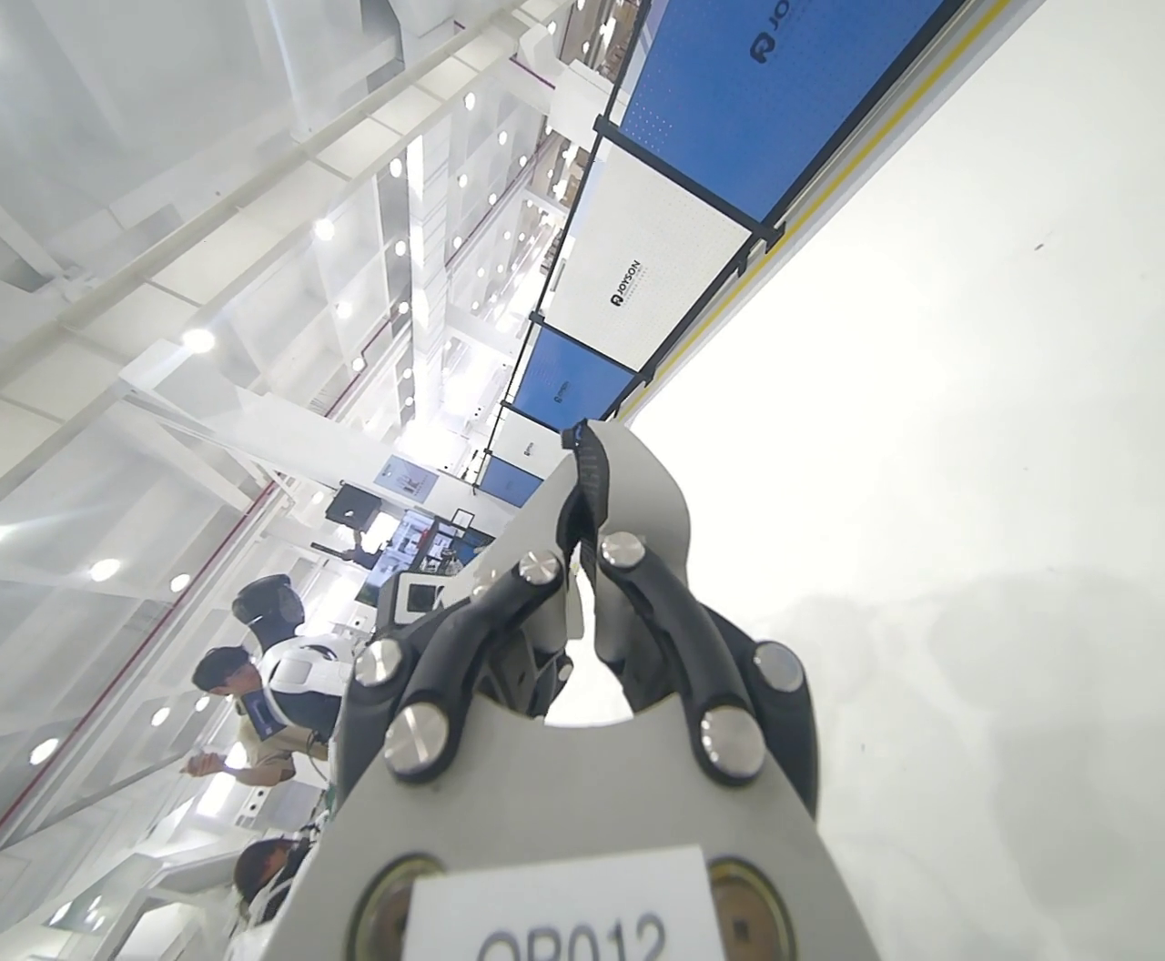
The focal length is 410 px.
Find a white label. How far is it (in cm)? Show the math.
Location: (644, 905)
Edges: (410, 903), (712, 903)
Span in the image = 712 - 410 = 302 px
Actual span ≈ 3.3 cm
Distance = focal length · actual span / span in the image = 410 · 3.3 / 302 = 4.5 cm
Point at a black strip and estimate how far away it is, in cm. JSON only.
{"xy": [746, 221], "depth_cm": 101.9}
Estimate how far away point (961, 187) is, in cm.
25.4
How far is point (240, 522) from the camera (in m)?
4.385
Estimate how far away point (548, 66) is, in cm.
439.5
